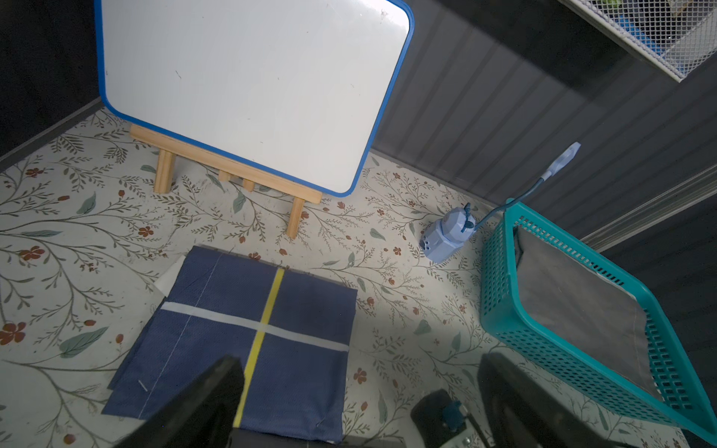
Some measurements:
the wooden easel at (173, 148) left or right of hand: left
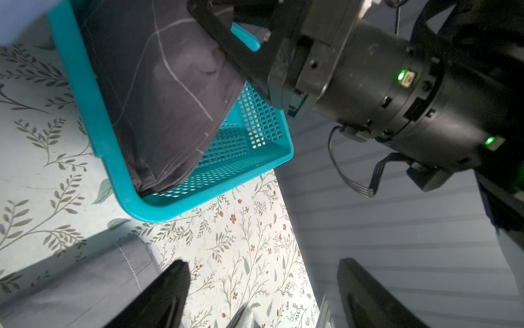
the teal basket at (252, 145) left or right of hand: left
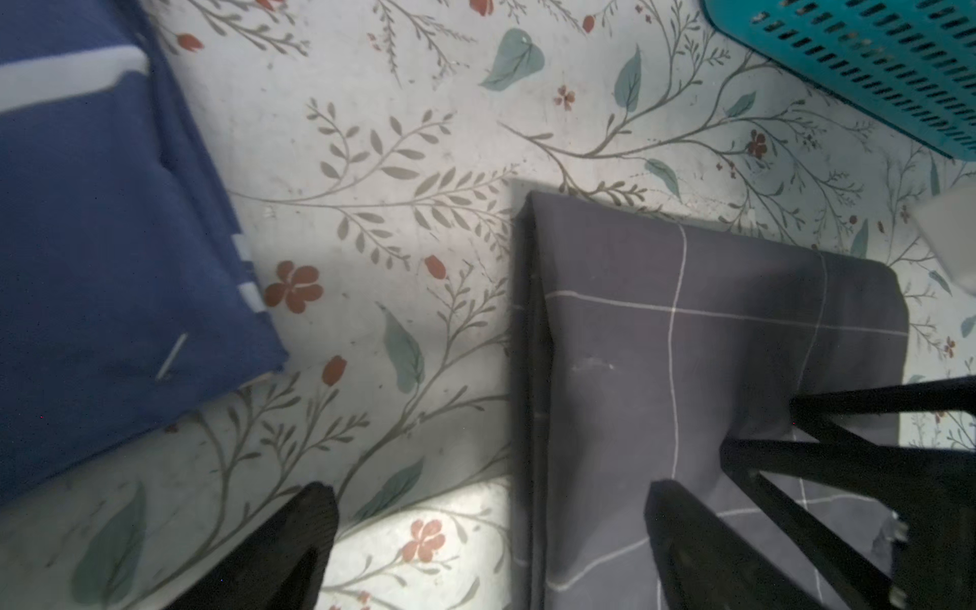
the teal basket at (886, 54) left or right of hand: right
